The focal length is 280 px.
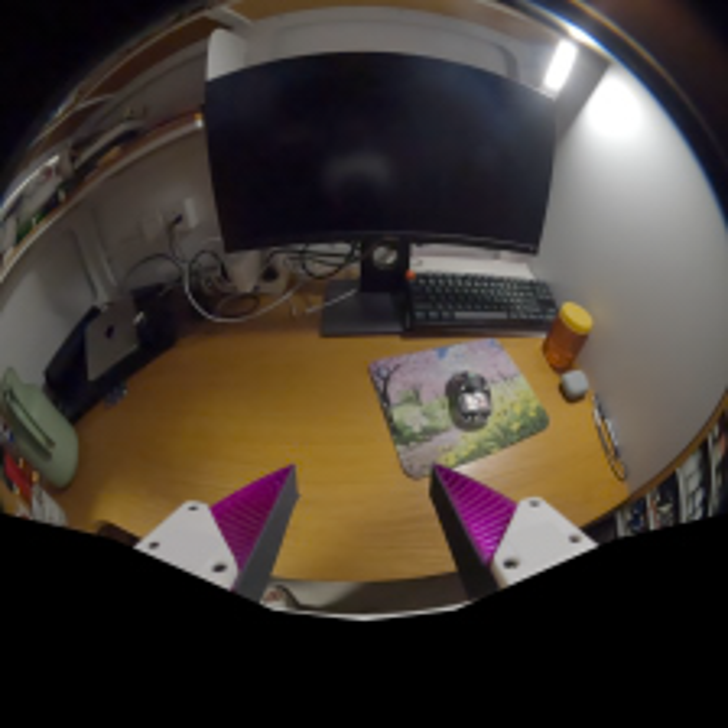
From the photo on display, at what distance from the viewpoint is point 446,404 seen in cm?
43.2

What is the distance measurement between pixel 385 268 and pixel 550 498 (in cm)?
52.4

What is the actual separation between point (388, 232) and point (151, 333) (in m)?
0.524

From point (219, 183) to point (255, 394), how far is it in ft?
1.157

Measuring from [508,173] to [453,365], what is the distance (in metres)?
0.347

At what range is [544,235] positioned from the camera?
529 millimetres

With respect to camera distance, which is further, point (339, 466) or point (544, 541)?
point (339, 466)

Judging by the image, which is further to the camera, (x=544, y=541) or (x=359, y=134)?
(x=359, y=134)

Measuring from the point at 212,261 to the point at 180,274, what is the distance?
0.150 m

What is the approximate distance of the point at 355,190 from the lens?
0.359 metres

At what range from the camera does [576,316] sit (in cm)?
40.9

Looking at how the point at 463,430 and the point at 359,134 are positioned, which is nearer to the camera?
the point at 359,134

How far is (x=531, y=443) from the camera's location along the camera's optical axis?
0.383m

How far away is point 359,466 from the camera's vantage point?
37.0cm

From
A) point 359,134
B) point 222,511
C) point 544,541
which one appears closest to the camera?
point 544,541

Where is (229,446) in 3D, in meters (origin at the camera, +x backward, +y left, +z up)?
(-0.383, 0.205, -0.127)

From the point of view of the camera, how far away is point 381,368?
0.482 m

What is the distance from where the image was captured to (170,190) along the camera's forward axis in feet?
1.619

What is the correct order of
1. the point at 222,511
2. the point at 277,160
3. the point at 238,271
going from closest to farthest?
1. the point at 222,511
2. the point at 277,160
3. the point at 238,271

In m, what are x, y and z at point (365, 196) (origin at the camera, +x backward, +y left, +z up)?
(-0.367, -0.002, 0.244)

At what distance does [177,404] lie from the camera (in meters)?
0.427

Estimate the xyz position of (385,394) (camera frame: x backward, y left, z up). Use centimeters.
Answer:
(-44.6, -3.2, -5.0)

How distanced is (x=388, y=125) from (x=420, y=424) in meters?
0.439
